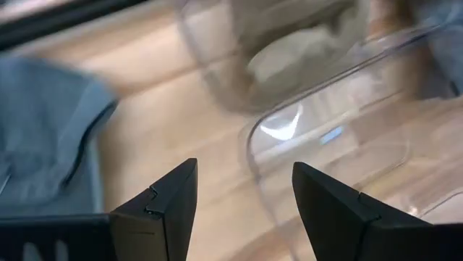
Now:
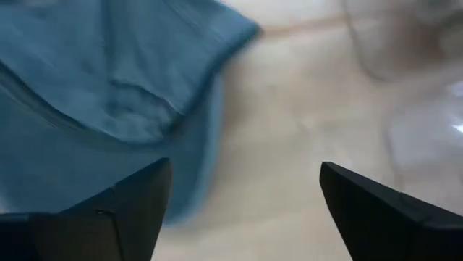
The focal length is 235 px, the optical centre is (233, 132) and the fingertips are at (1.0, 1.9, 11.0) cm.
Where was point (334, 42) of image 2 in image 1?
[192, 85]
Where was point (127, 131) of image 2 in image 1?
[27, 192]
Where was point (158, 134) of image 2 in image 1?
[55, 189]
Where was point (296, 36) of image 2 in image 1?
[160, 86]
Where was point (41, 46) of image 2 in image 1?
out of view
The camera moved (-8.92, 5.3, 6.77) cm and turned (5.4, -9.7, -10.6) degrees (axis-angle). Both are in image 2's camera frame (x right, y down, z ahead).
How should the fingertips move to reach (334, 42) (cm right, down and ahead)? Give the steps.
In image 1: (192, 85)
Lens distortion: small
Corrected for the turn = (192, 85) rotated by (-5.4, 9.7, 10.6) degrees = (239, 105)
Parallax in x = 239 - 334 = -95 px
Pixels from centre = 239 - 233 = 6 px
Depth = (focal length · move right - pixels from centre · move ahead) / parallax = (235 · (-8.92) - 6 · 6.77) / (-95) = (-2096.2 - 40.62) / (-95) = -2136.82 / (-95) = 22.5 cm
Right of the camera ≈ 9.8 cm
Down from the camera ≈ -8.7 cm
From the fingertips = (right, down, depth) - fingertips = (9.8, -8.7, 22.5) - (1.0, 1.9, 11.0) = (8.8, -10.6, 11.5) cm
Between the fingers? no
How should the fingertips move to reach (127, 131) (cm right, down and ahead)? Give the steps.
In image 1: (27, 192)
Lens distortion: small
Corrected for the turn = (27, 192) rotated by (-5.4, 9.7, 10.6) degrees = (77, 175)
Parallax in x = 77 - 127 = -50 px
Pixels from centre = 77 - 233 = -156 px
Depth = (focal length · move right - pixels from centre · move ahead) / parallax = (235 · (-8.92) - (-156) · 6.77) / (-50) = (-2096.2 - (-1056.12)) / (-50) = -1040.08 / (-50) = 20.8 cm
Right of the camera = (x - centre x) · depth / focal length = (127 - 233) · 20.8 / 235 = -9.4 cm
Down from the camera = (y - centre y) · depth / focal length = (131 - 132) · 20.8 / 235 = -0.1 cm
From the fingertips = (right, down, depth) - fingertips = (-9.4, -0.1, 20.8) - (1.0, 1.9, 11.0) = (-10.4, -2.0, 9.8) cm
Between the fingers? no
